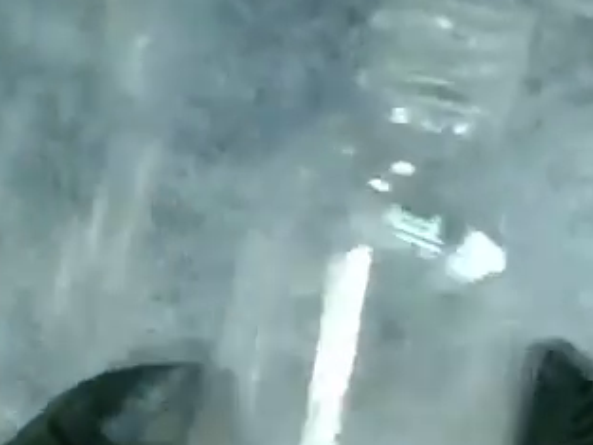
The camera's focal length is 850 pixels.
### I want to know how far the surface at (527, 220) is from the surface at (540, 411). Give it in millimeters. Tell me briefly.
25 mm or so.

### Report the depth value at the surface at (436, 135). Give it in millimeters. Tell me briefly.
Somewhere near 108 mm.

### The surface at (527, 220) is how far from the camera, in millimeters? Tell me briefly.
The camera is 115 mm from the surface at (527, 220).

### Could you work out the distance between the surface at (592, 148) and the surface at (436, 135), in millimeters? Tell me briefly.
My estimate is 20 mm.

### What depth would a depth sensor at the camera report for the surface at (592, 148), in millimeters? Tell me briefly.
The depth is 110 mm.

